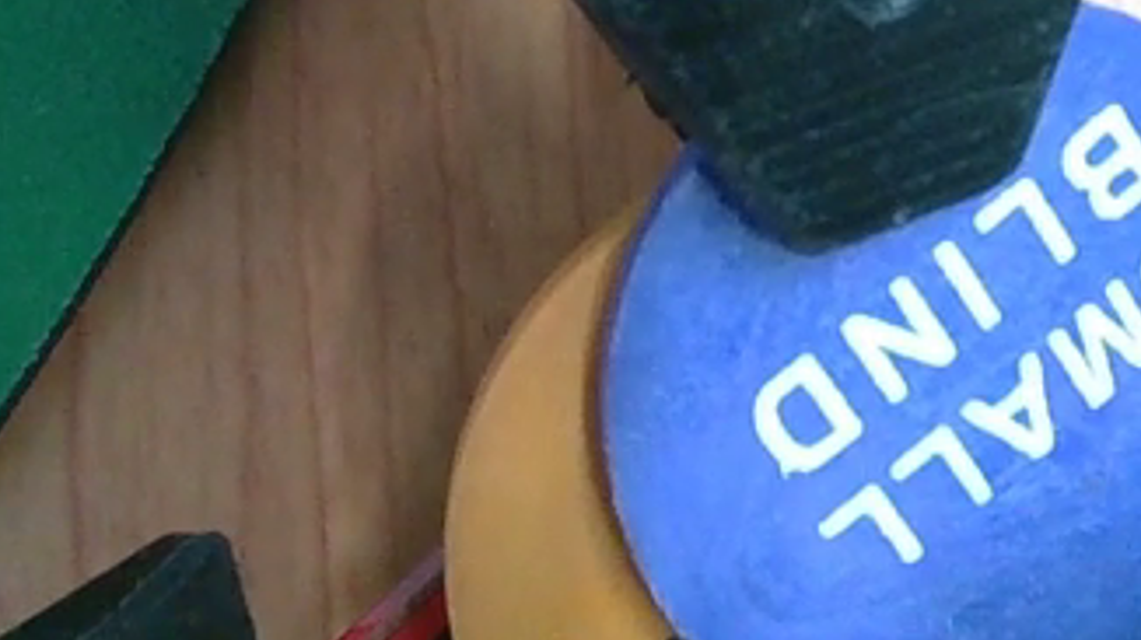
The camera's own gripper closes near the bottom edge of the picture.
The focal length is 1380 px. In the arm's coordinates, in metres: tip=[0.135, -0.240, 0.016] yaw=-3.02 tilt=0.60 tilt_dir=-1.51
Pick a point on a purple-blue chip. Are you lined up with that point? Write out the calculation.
Purple-blue chip: at (939, 466)
Where the gripper would land, going straight down: (742, 620)
Offset right in the picture ≈ 0.012 m
Offset up in the picture ≈ 0.012 m
Picture right, in the arm's axes = (cos(yaw), sin(yaw)) = (cos(-3.02), sin(-3.02)) = (-0.993, -0.121)
Picture up, in the arm's axes = (-sin(yaw), cos(yaw)) = (0.121, -0.993)
Move = offset right × picture right + offset up × picture up = 0.012 × (-0.993, -0.121) + 0.012 × (0.121, -0.993) = (-0.010, -0.013) m
New position = tip + move = (0.135, -0.240) + (-0.010, -0.013) = (0.125, -0.253) m
Length of the move = √((-0.010)² + (-0.013)²) = 0.016 m
Lined up (within 0.02 m)? 0.016 < 0.02, so yes
